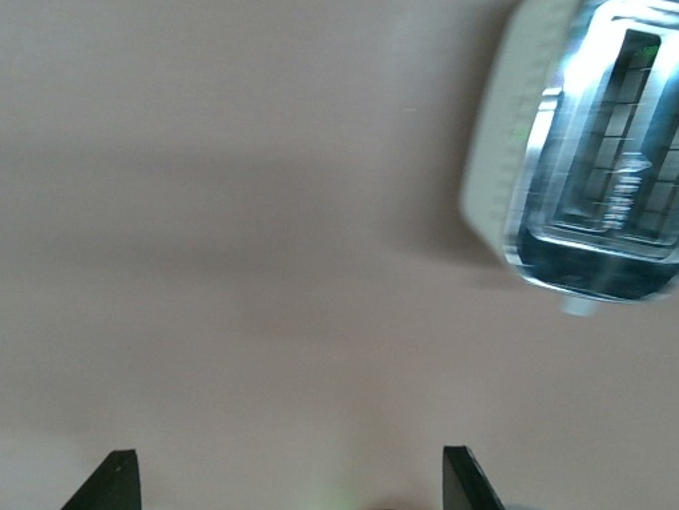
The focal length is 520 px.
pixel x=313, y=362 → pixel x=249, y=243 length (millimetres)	169
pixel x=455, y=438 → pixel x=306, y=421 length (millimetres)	194
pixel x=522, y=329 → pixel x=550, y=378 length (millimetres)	79
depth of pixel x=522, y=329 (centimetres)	61.7
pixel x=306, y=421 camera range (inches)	25.8
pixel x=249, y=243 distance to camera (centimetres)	58.6
